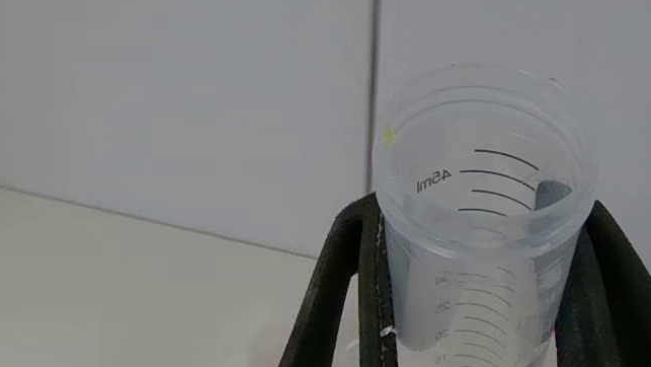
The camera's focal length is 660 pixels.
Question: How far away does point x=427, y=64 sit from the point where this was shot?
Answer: About 37.0 centimeters.

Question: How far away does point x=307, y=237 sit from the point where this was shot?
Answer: About 50.7 centimeters.

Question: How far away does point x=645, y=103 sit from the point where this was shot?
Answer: About 34.0 centimeters.

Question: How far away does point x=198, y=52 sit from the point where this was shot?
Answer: About 41.9 centimeters.

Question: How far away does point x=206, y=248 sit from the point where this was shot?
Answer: About 53.0 centimeters.

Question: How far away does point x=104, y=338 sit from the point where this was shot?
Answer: About 47.4 centimeters.

